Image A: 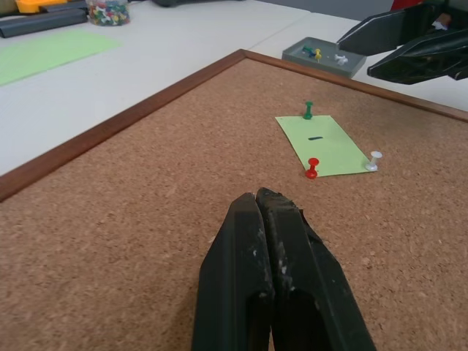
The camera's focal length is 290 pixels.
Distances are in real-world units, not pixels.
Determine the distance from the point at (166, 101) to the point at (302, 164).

Estimated: 125 millimetres.

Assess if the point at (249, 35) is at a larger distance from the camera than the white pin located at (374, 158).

Yes.

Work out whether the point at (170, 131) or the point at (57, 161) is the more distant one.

The point at (170, 131) is further away.

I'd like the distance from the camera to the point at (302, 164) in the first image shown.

192 millimetres or so.

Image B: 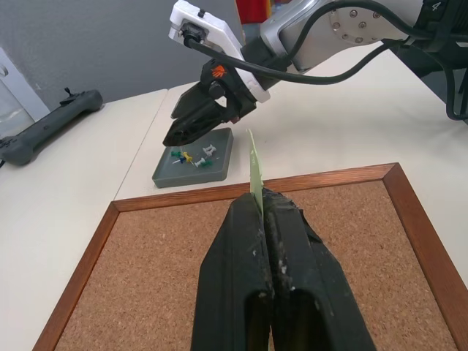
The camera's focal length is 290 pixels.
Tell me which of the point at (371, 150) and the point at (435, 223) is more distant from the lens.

It would be the point at (371, 150).

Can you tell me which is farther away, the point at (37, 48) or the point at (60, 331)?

The more distant is the point at (37, 48).

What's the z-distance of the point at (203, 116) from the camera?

The camera is 291 millimetres from the point at (203, 116).

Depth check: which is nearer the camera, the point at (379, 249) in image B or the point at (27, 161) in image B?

Closer: the point at (379, 249) in image B

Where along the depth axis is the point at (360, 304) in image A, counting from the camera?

I'd say 123 millimetres.

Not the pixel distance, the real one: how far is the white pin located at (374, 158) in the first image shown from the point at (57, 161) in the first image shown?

roughly 200 millimetres

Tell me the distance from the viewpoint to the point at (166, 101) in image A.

I'd estimate 240 millimetres.

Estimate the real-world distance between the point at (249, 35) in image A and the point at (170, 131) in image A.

290 millimetres

